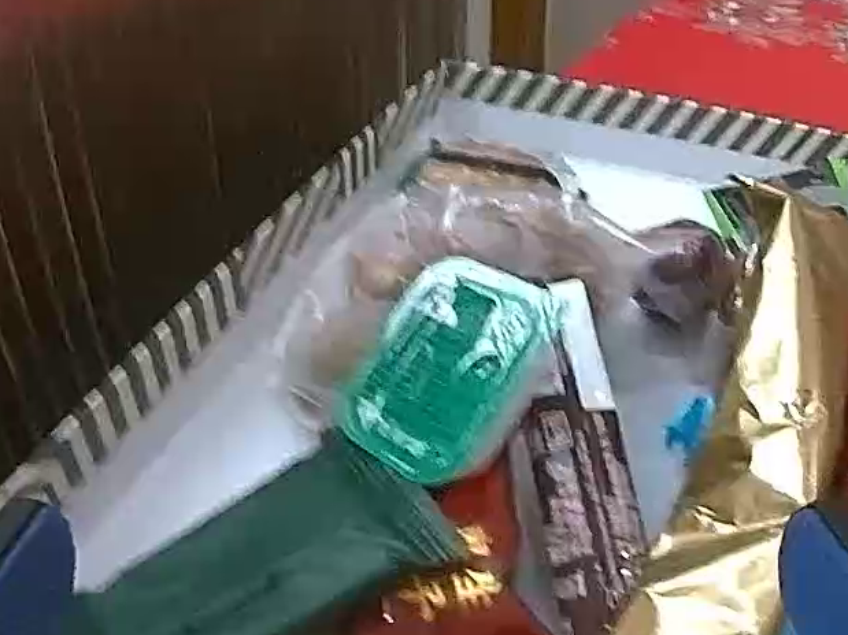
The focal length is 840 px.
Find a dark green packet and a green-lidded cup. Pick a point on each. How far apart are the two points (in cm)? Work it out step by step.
Dark green packet: at (229, 600), depth ~ 16.7 cm
Green-lidded cup: at (448, 367), depth ~ 19.5 cm
Gap in the image plane ~ 6.7 cm
Depth gap = 19.5 - 16.7 = 2.8 cm
Straight-line distance = sqrt(gap in the image plane**2 + depth gap**2) = sqrt(6.7**2 + 2.8**2) = 7.3 cm
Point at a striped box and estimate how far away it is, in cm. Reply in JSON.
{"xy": [215, 299], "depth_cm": 23.9}
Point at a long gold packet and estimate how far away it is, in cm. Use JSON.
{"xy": [736, 531], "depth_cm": 15.8}
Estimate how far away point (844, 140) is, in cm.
32.1
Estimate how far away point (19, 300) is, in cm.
42.5
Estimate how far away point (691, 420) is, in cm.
21.6
